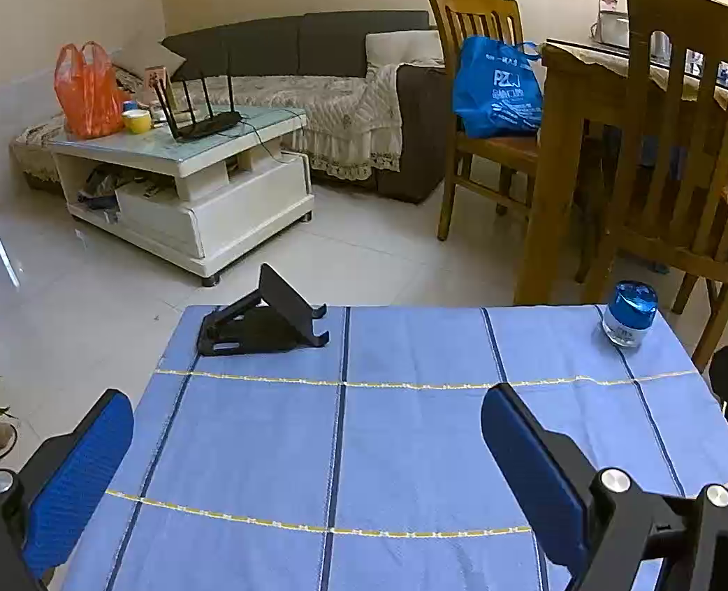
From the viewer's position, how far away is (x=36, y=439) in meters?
0.817

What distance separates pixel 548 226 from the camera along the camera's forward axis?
3.106 feet

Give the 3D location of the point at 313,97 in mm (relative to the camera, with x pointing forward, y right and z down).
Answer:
(1811, -215, -909)

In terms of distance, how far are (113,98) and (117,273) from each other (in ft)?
2.518

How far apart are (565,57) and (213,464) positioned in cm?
91.4

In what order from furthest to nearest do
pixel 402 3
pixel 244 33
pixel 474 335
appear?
pixel 244 33 → pixel 402 3 → pixel 474 335

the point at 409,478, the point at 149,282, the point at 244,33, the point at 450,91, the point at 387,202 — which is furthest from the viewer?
the point at 244,33

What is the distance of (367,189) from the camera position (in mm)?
1936

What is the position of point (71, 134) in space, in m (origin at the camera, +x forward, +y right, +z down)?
(1.566, -1.359, -0.757)

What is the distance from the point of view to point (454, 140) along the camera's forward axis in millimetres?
1333

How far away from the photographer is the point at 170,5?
9.089ft

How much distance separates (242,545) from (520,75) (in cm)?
151.3

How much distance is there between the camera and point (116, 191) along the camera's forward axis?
4.710ft

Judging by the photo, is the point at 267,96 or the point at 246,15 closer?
the point at 267,96

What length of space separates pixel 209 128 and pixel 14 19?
2371 mm

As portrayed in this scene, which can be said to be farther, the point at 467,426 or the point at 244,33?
the point at 244,33

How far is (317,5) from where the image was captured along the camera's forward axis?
7.601 ft

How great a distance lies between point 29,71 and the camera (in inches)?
80.71

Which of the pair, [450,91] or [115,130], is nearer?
[450,91]

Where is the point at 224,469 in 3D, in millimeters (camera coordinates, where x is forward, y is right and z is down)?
(341, -118, 156)

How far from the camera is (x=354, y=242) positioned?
1583 mm

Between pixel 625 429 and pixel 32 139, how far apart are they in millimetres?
2908

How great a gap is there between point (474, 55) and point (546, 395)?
114.8cm
